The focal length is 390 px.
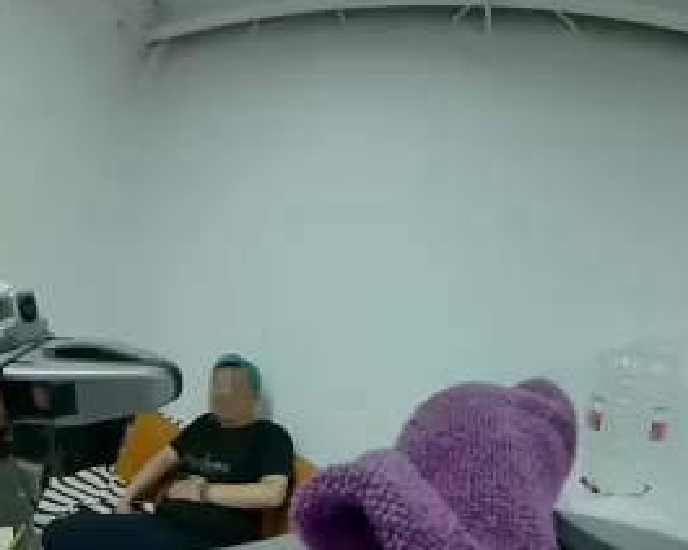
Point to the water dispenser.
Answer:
(639, 421)

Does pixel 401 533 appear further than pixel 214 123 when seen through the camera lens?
No

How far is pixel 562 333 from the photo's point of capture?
1352 millimetres

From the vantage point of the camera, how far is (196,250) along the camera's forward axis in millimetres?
2185

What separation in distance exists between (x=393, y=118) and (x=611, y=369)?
1492 millimetres

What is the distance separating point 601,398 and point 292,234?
151.9cm

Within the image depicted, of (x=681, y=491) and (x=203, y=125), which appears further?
(x=203, y=125)

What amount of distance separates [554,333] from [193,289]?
5.851ft

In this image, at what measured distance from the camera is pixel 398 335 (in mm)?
1638

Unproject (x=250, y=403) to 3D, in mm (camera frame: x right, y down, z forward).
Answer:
(-415, 532, 1692)

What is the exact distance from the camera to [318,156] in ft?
6.53

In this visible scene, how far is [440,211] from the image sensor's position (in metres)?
1.67

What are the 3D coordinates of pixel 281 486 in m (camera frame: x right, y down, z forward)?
(-0.274, 0.779, 1.417)

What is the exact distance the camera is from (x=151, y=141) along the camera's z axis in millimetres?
2550

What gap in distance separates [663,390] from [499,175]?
3.639 feet

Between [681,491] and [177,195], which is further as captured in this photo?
[177,195]

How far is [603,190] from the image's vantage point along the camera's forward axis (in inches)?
54.59

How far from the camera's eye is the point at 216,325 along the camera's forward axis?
6.672ft
